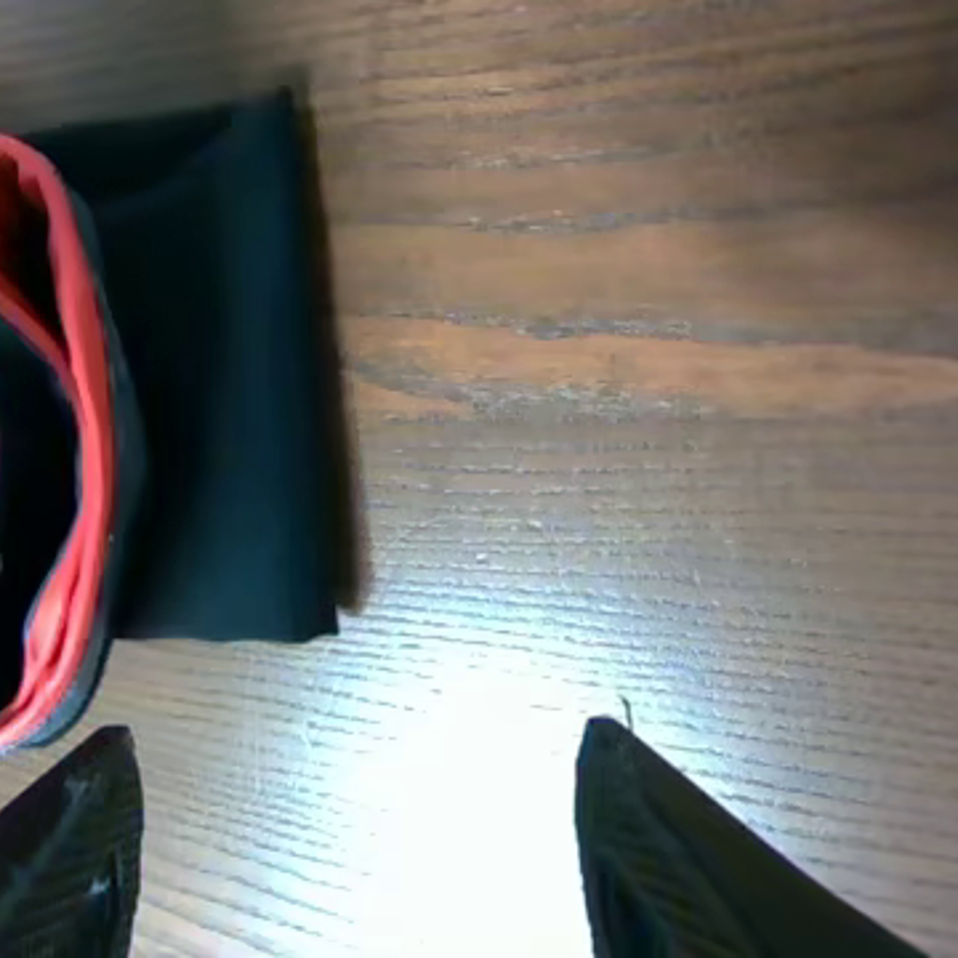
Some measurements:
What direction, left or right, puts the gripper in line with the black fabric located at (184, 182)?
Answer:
left
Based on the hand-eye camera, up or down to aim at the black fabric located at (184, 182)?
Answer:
up
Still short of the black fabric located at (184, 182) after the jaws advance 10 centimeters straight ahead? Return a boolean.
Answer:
true
